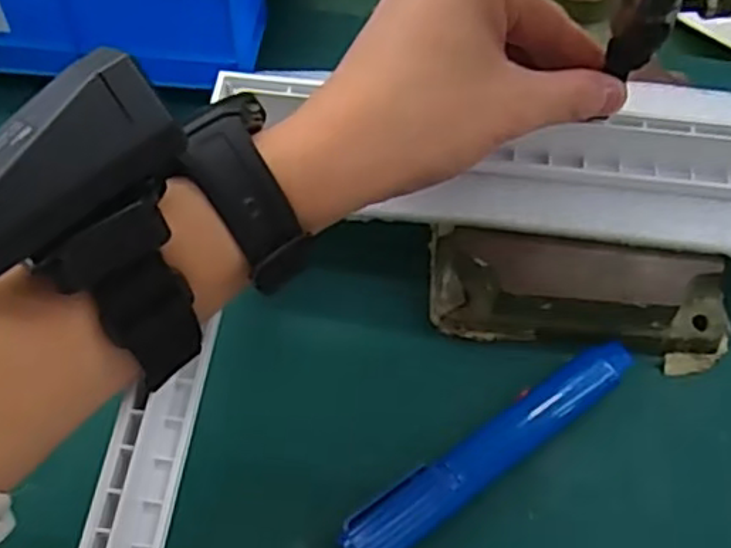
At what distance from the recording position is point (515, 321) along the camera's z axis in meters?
0.350

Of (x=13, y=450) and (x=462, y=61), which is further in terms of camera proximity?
(x=462, y=61)

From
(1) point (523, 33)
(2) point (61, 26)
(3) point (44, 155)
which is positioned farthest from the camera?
(2) point (61, 26)

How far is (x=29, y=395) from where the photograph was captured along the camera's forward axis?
229 millimetres

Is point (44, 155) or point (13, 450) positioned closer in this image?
point (44, 155)

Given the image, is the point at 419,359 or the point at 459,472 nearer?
the point at 459,472

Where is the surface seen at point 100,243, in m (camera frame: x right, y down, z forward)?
(-0.072, -0.008, 0.218)

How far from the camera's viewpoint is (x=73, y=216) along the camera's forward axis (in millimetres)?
210

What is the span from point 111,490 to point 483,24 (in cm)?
20.0

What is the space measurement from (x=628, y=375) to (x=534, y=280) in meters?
0.061

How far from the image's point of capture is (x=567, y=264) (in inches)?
13.38

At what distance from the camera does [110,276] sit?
0.227 metres

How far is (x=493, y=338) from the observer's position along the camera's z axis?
1.183 ft

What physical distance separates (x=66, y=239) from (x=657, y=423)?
0.249 meters

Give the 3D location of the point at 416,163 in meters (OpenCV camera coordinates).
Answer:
(0.017, -0.037, 0.270)

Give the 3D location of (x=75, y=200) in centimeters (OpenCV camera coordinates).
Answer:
(-7.5, -1.9, 20.9)

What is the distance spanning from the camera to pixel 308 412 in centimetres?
34.2

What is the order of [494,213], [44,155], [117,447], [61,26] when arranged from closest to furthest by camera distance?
[44,155] → [117,447] → [494,213] → [61,26]

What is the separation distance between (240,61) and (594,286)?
0.203 metres

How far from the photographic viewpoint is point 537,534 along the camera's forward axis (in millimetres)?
322

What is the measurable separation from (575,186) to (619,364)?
7.7 centimetres

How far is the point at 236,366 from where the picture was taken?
0.348 meters

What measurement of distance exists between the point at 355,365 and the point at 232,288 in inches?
4.14
